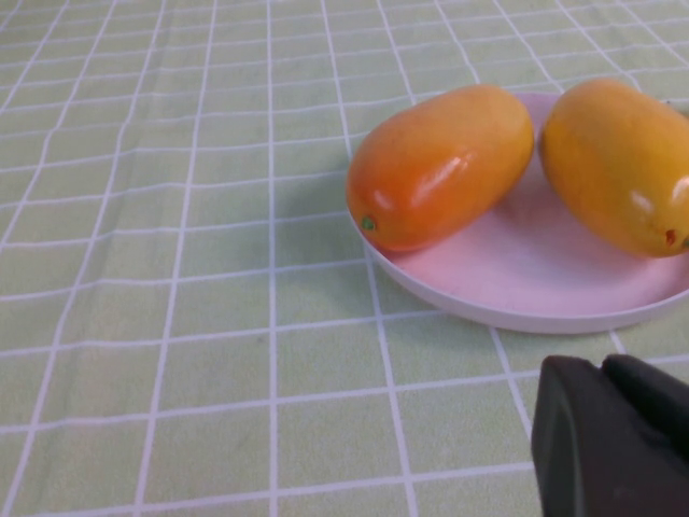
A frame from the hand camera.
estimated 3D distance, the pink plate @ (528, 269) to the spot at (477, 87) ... 0.099 m
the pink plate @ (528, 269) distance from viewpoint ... 0.307 m
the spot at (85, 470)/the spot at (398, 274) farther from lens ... The spot at (398, 274)
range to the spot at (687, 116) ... 0.397 m
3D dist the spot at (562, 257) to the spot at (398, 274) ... 0.083 m
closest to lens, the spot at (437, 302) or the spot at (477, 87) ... The spot at (437, 302)
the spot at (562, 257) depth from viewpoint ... 0.312 m
